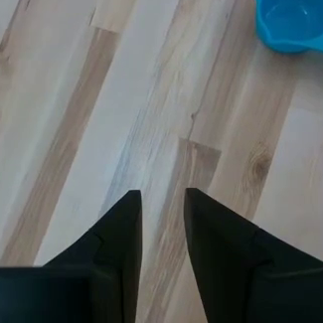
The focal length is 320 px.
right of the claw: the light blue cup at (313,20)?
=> Yes
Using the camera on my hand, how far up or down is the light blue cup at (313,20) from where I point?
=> 6.5 centimetres up
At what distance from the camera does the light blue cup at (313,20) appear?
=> 28.8 centimetres
